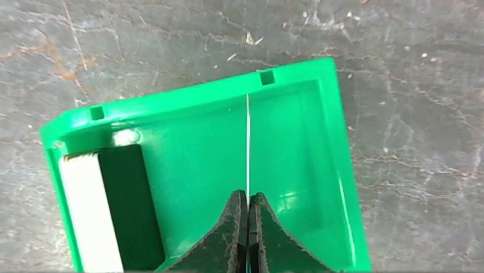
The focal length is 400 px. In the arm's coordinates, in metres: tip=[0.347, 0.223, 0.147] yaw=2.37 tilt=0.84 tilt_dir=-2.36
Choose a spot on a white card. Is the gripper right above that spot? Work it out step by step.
White card: pixel (94, 213)
Spot straight below the gripper: (245, 171)
Gap right in the picture ~ -0.087 m
Gap up in the picture ~ -0.019 m
Picture right, in the arm's axes = (cos(yaw), sin(yaw)) = (cos(2.37), sin(2.37)) = (-0.717, 0.697)
Picture up, in the arm's axes = (-sin(yaw), cos(yaw)) = (-0.697, -0.717)
Move = gap right * picture right + gap up * picture up = -0.087 * (-0.717, 0.697) + (-0.019) * (-0.697, -0.717) = (0.076, -0.047) m
Target = tip + move = (0.347, 0.223) + (0.076, -0.047) = (0.423, 0.176) m
Distance to move = sqrt(0.076**2 + (-0.047)**2) = 0.089 m
Lined up (within 0.02 m)? 0.089 >= 0.02, so no
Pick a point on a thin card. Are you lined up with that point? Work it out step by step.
Thin card: pixel (248, 132)
Spot straight below the gripper: (245, 171)
Gap right in the picture ~ 0.003 m
Gap up in the picture ~ 0.027 m
Picture right, in the arm's axes = (cos(yaw), sin(yaw)) = (cos(2.37), sin(2.37)) = (-0.717, 0.697)
Picture up, in the arm's axes = (-sin(yaw), cos(yaw)) = (-0.697, -0.717)
Move = gap right * picture right + gap up * picture up = 0.003 * (-0.717, 0.697) + 0.027 * (-0.697, -0.717) = (-0.021, -0.017) m
Target = tip + move = (0.347, 0.223) + (-0.021, -0.017) = (0.326, 0.206) m
Distance to move = sqrt((-0.021)**2 + (-0.017)**2) = 0.027 m
Lined up (within 0.02 m)? 0.027 >= 0.02, so no
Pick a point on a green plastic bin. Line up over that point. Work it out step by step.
Green plastic bin: pixel (300, 173)
Spot straight below the gripper: (245, 171)
Gap right in the picture ~ 0.041 m
Gap up in the picture ~ -0.002 m
Picture right, in the arm's axes = (cos(yaw), sin(yaw)) = (cos(2.37), sin(2.37)) = (-0.717, 0.697)
Picture up, in the arm's axes = (-sin(yaw), cos(yaw)) = (-0.697, -0.717)
Move = gap right * picture right + gap up * picture up = 0.041 * (-0.717, 0.697) + (-0.002) * (-0.697, -0.717) = (-0.028, 0.030) m
Target = tip + move = (0.347, 0.223) + (-0.028, 0.030) = (0.319, 0.253) m
Distance to move = sqrt((-0.028)**2 + 0.030**2) = 0.041 m
Lined up before moving (within 0.02 m)? 0.041 >= 0.02, so no
